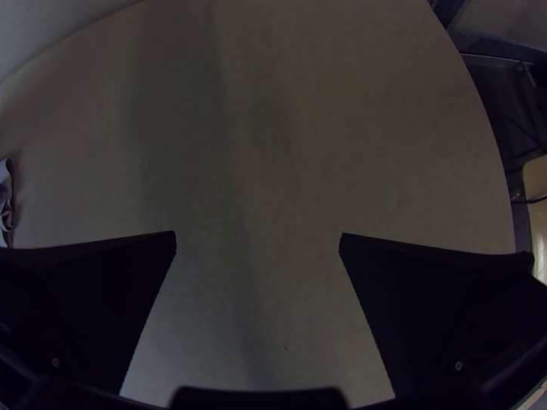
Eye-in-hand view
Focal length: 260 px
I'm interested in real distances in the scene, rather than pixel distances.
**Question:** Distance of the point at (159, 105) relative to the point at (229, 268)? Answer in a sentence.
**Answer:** From the point at (229, 268) to the point at (159, 105) it is 18.2 cm.

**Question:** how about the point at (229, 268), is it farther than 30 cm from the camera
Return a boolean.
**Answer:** false

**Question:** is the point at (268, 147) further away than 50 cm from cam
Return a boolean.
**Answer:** false

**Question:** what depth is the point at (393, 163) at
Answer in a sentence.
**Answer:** From where the picture was taken, the point at (393, 163) is about 22.9 cm away.

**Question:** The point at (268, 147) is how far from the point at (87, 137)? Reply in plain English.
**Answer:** Straight-line distance, the point at (87, 137) to the point at (268, 147): 21.8 cm.

